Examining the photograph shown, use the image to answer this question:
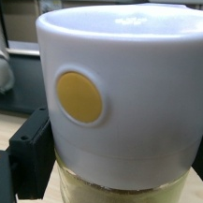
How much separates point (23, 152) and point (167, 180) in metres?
0.04

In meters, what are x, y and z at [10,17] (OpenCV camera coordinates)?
(-0.764, -0.709, 1.708)

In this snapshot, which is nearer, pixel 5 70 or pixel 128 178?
pixel 128 178

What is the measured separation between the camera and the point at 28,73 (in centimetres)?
36.6

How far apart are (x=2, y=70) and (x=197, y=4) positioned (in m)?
1.46

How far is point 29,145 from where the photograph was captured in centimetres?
6.4

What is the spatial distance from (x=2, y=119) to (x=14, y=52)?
0.24 meters

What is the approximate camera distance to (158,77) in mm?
38

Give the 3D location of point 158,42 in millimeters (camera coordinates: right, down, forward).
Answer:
(10, -10, 35)

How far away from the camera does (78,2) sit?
1540 mm

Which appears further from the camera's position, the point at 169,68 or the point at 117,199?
the point at 117,199

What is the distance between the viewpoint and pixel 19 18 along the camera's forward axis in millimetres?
1696

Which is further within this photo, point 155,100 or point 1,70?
point 1,70

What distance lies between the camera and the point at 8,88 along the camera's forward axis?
0.988 feet

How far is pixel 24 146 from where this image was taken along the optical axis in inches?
2.50

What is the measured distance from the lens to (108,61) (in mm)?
38

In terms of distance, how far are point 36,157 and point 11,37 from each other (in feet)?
6.53
